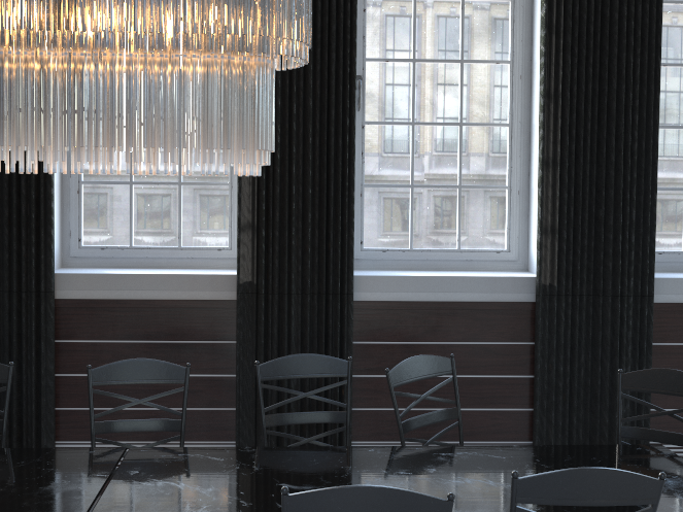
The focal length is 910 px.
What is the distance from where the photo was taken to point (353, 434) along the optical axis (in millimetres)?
4763

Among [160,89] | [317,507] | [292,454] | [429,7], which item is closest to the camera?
[317,507]

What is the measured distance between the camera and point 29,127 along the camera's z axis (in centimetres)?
270

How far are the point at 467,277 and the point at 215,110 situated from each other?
2.34m

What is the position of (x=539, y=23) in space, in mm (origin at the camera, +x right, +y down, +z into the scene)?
(1057, -1245, 4854)

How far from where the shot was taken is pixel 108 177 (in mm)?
4970

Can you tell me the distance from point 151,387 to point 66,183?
1.21 m

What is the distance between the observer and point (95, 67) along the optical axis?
8.75ft

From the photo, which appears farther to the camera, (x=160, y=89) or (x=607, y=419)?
(x=607, y=419)

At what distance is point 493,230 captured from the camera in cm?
508

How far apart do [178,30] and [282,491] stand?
4.37 feet

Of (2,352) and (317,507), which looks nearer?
(317,507)

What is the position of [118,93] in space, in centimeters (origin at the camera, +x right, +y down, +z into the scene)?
(-66, -48, 268)

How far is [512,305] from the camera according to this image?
15.6ft

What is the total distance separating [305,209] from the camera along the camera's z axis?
15.1 ft

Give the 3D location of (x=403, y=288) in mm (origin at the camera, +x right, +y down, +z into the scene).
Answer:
(319, 170, 4720)

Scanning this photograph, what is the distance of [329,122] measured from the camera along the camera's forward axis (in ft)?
15.1

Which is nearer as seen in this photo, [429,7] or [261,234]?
[261,234]

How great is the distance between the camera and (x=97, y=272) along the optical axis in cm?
470

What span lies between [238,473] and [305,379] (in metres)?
1.61

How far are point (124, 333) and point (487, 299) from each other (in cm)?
188

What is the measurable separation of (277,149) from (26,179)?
4.14 feet

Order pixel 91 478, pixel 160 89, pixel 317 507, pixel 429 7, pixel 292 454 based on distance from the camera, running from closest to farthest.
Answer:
pixel 317 507, pixel 160 89, pixel 91 478, pixel 292 454, pixel 429 7
